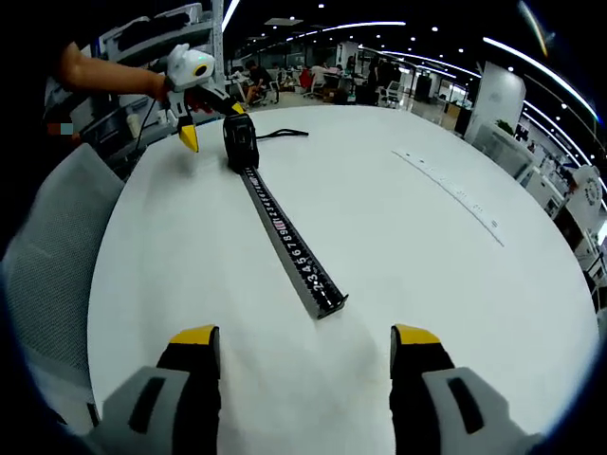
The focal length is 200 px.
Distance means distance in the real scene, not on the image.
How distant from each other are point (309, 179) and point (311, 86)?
16.824 ft

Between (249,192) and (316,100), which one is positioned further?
(316,100)

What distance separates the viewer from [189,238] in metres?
0.207

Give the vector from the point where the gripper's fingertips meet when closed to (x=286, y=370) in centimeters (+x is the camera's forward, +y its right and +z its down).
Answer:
(0.0, -1.9, 4.1)

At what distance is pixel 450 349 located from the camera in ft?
0.420

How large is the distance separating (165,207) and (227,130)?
150 mm

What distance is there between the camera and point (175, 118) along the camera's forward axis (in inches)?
9.10

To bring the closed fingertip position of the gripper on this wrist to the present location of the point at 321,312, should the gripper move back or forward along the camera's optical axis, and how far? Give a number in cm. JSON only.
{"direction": "forward", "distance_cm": 2.1}

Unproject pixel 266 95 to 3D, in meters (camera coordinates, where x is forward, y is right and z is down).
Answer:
(3.786, -0.912, -3.204)

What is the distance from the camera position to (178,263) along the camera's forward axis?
18.4 cm

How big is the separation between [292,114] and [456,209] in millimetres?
532

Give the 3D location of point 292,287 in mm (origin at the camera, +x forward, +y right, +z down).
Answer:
(175, -12, 48)

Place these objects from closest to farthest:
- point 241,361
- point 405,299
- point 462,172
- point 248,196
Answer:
point 241,361
point 405,299
point 248,196
point 462,172

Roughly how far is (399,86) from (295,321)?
5.968 metres

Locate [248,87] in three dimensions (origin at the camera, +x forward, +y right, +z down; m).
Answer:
(3.399, -1.250, -3.181)

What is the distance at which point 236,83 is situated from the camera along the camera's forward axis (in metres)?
3.228

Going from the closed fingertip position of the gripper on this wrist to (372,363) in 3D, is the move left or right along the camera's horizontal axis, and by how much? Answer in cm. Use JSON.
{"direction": "right", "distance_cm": 4.8}

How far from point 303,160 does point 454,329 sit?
326mm

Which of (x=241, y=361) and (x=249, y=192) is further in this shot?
(x=249, y=192)

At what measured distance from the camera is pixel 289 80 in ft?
13.710

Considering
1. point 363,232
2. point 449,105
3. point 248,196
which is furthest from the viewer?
point 449,105

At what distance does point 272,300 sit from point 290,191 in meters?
0.155

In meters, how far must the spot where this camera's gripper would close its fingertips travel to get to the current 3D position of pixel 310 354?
0.033

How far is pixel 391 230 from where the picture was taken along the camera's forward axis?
226 millimetres

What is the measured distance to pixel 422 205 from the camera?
0.264m

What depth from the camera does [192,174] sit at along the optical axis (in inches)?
11.91

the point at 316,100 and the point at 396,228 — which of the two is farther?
the point at 316,100
